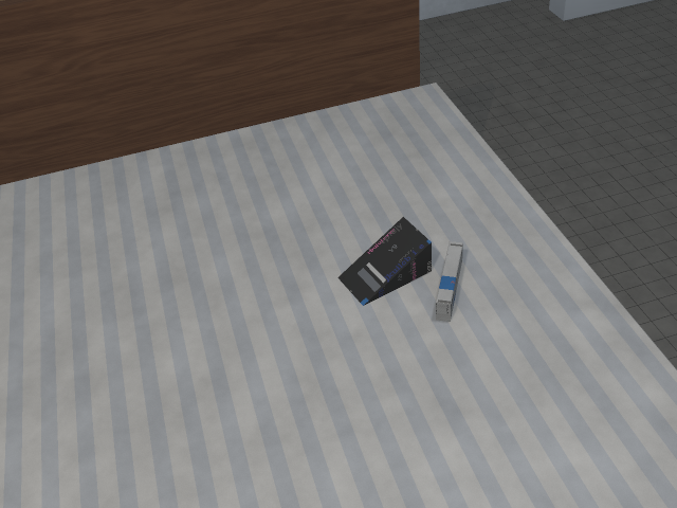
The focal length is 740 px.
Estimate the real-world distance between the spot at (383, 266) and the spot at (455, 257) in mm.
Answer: 79 millimetres
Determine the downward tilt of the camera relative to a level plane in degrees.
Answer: 42 degrees
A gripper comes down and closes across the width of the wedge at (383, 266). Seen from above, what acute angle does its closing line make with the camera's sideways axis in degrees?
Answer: 63 degrees
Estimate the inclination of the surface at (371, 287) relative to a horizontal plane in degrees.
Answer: 26 degrees
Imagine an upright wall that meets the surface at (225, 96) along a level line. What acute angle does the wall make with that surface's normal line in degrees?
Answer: 90 degrees
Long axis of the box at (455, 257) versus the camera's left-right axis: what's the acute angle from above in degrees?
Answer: 75 degrees
